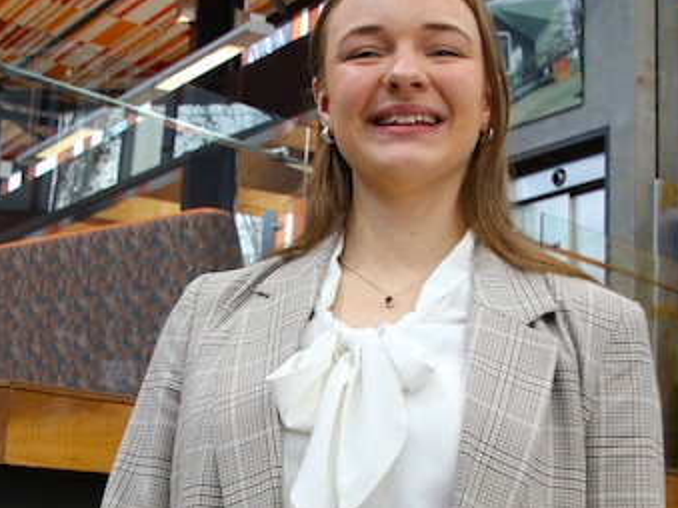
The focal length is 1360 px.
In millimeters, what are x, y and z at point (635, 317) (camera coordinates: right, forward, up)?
(237, 1076, -50)

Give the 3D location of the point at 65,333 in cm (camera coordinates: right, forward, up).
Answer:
(-76, 381, -22)

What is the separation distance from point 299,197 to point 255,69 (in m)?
4.64

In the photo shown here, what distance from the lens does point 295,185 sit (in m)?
4.60

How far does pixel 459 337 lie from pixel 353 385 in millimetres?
99

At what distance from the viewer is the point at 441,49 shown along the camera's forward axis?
43.1 inches

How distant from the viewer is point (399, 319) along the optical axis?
1081 millimetres

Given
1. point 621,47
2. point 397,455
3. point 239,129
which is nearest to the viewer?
point 397,455

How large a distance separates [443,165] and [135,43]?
10504 millimetres

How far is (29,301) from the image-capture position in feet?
12.9

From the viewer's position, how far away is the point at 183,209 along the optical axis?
434 cm

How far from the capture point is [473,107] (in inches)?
43.1

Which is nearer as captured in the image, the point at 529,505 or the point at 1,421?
the point at 529,505

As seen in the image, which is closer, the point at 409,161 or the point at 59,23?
the point at 409,161

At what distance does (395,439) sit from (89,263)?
9.71 ft

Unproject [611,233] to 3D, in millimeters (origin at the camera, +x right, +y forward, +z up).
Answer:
(1099, 5461, 85)

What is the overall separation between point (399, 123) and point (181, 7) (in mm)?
9140

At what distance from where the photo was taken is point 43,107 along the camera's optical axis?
4.41m

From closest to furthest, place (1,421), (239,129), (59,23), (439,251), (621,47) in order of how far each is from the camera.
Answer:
1. (439,251)
2. (1,421)
3. (239,129)
4. (621,47)
5. (59,23)

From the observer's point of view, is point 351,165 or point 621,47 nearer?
point 351,165

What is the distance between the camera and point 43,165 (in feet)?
14.3

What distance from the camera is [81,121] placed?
446 cm

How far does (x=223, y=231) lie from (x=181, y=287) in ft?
0.69
